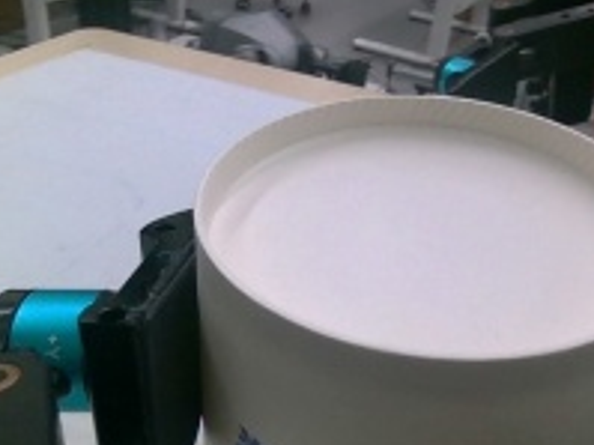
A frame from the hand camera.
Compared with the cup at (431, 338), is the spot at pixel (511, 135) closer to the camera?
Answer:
no
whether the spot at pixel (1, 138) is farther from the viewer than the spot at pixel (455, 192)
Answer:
yes
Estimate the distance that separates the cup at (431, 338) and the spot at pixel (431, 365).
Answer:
0.2 inches
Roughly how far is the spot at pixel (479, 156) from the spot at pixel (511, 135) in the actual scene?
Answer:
0.3 inches
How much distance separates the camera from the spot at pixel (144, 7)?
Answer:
111.6 inches
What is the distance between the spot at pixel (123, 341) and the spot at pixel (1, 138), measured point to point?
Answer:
16.2 inches
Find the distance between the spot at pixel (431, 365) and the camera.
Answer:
2.5 inches
